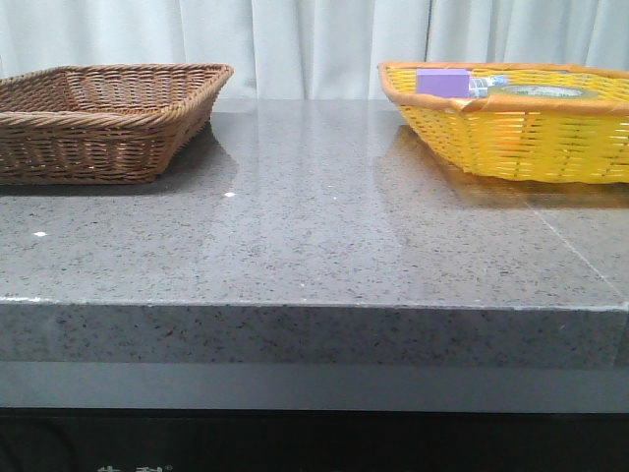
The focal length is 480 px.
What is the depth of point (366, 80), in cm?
83.7
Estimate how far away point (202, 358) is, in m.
0.26
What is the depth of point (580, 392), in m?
0.29
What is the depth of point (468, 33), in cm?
81.1
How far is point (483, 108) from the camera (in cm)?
32.2
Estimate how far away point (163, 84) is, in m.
0.67
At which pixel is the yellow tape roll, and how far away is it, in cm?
(529, 90), 57.4 cm
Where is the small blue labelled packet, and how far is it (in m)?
(477, 88), 0.640 m
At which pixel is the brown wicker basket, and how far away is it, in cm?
(68, 123), 35.9 cm
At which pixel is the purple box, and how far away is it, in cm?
(444, 82), 56.8 cm
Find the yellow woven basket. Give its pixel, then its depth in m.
(585, 138), 0.340 m
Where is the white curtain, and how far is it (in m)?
(274, 49), 0.797 m
